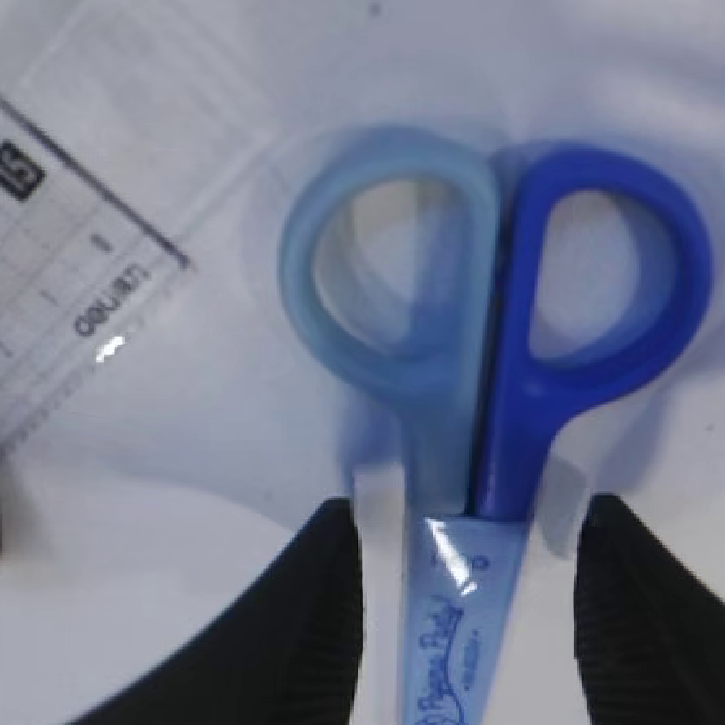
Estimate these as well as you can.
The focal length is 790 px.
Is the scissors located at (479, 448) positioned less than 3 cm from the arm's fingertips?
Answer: yes
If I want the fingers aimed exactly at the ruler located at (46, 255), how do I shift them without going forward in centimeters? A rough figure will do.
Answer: left by 5; up by 5
